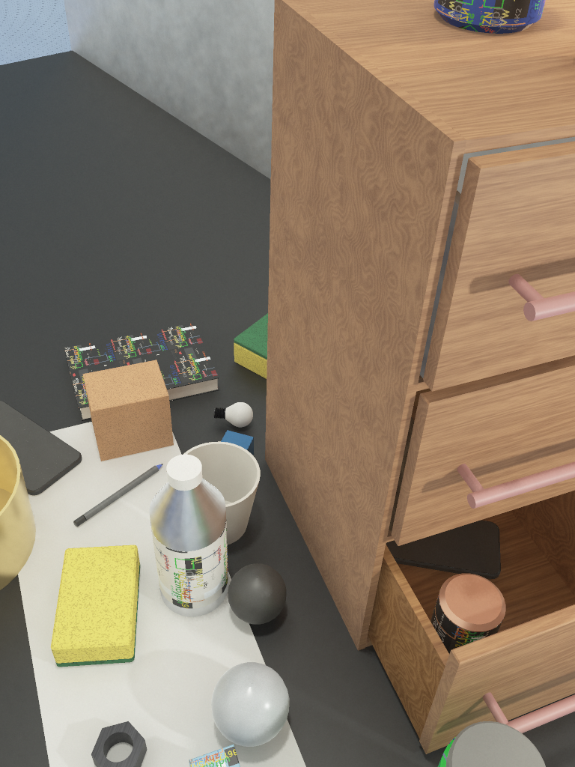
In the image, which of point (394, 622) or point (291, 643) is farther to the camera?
point (291, 643)

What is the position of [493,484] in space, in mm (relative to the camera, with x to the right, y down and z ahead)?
(162, 79, 598)

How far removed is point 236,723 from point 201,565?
5.42 inches

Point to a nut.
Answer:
(117, 737)

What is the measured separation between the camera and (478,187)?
397 millimetres

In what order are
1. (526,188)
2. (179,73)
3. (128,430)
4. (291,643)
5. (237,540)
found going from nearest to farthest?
(526,188), (291,643), (237,540), (128,430), (179,73)

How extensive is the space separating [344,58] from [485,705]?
50.6cm

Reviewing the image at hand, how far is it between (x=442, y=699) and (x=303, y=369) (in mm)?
296

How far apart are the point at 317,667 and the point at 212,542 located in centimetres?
15.9

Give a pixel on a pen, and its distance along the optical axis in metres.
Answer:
(116, 495), 0.849 metres

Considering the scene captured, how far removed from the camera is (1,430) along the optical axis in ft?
3.001

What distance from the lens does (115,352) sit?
1007 millimetres

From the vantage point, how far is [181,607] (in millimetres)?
739

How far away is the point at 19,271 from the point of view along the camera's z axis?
1.176 meters

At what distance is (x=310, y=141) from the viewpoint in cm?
56.2

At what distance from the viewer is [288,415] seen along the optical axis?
2.535 ft

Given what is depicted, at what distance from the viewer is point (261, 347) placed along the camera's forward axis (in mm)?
996

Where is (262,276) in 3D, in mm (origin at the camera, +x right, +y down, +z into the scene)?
(-39, -166, 1187)
